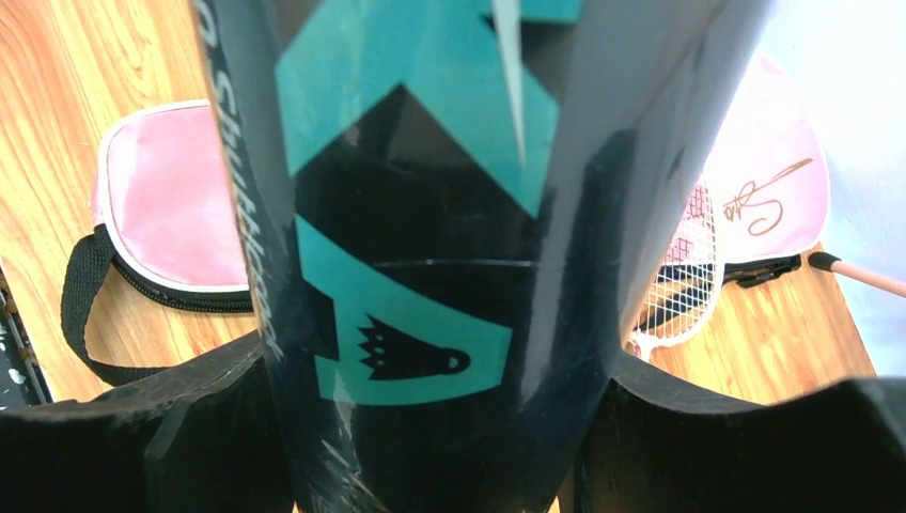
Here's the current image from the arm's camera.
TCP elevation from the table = 13.1 cm
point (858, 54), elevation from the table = 8.6 cm
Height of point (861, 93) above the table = 7.7 cm
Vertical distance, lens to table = 26.7 cm
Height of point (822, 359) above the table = 0.0 cm
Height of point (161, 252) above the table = 2.1 cm
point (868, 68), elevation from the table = 8.9 cm
